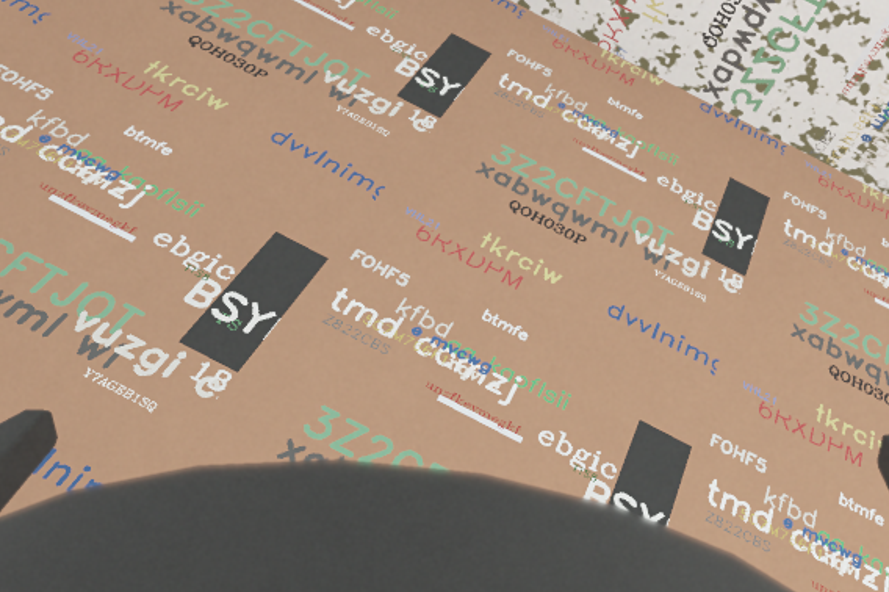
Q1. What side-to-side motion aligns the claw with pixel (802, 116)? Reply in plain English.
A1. To be in line with pixel (802, 116), the fingertips should slide 14.3 centimetres to the right.

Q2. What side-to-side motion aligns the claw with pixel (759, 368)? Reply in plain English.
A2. To be in line with pixel (759, 368), the fingertips should slide 9.9 centimetres to the right.

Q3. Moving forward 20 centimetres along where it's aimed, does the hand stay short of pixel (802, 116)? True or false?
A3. True

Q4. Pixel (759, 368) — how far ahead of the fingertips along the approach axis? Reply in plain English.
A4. For the fingertips to be even with pixel (759, 368), the arm must advance 26.9 centimetres.

